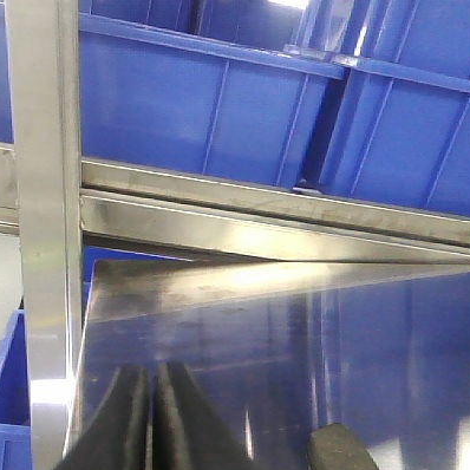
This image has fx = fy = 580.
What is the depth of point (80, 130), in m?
0.637
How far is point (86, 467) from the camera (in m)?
0.078
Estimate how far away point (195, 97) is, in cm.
66.6
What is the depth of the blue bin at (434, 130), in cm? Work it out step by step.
Actual size ≈ 15.0 cm
Edges: (422, 208), (444, 75)
Apparent size = sqrt((444 - 422)^2 + (208 - 75)^2) = 135 px
Distance from the camera = focal length * actual size / apparent size = 580 * 15.0 / 135 = 64.4 cm
